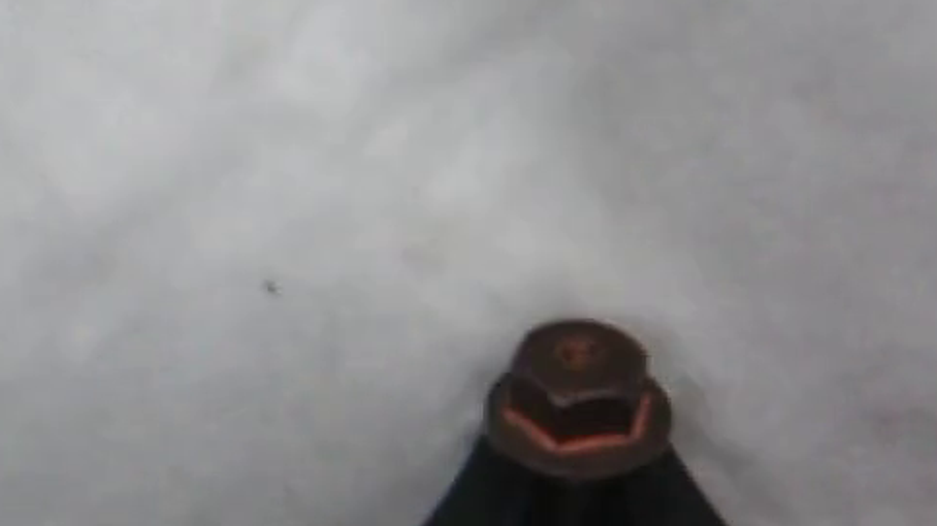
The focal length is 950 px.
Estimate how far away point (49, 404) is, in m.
0.119
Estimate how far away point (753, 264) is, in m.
0.116
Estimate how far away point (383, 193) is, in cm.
11.2
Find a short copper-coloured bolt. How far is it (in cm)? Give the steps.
Location: (577, 410)
Endpoints: (487, 400), (668, 400)
Size in the image = 668 - 487 = 181 px
Actual size ≈ 2.0 cm
Depth = focal length · actual size / size in the image = 950 · 2.0 / 181 = 10.5 cm
